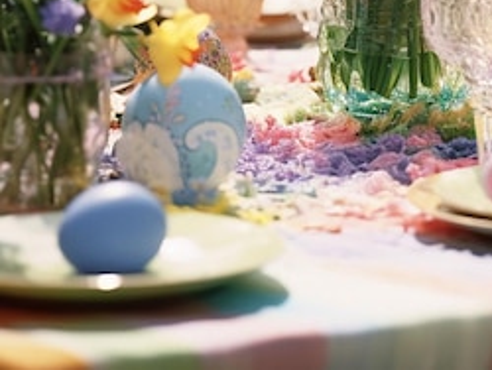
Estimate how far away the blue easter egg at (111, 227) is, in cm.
159.8
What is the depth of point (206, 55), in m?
1.973
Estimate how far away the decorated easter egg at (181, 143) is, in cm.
176.0
